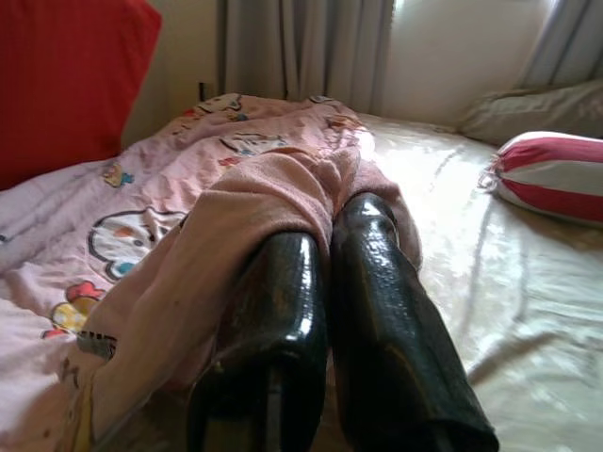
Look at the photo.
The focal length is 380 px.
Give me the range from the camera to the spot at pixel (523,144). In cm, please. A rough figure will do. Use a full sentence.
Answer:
Looking through the camera, the spot at pixel (523,144) is about 95 cm away.
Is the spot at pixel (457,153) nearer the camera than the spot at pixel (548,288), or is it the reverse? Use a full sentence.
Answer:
Depth-wise, of the spot at pixel (457,153) and the spot at pixel (548,288), the nearer is the spot at pixel (548,288).
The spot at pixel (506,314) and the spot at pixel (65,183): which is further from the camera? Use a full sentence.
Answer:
Of the spot at pixel (506,314) and the spot at pixel (65,183), the more distant from the viewpoint is the spot at pixel (65,183).
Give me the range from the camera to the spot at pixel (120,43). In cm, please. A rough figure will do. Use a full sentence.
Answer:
The spot at pixel (120,43) sits 80 cm from the camera.
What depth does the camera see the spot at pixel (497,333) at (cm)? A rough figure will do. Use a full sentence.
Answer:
The distance from the camera to the spot at pixel (497,333) comes out to 58 cm.
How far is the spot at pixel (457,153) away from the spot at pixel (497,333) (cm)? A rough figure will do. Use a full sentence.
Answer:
The spot at pixel (497,333) lies at a distance from the spot at pixel (457,153) of about 88 cm.
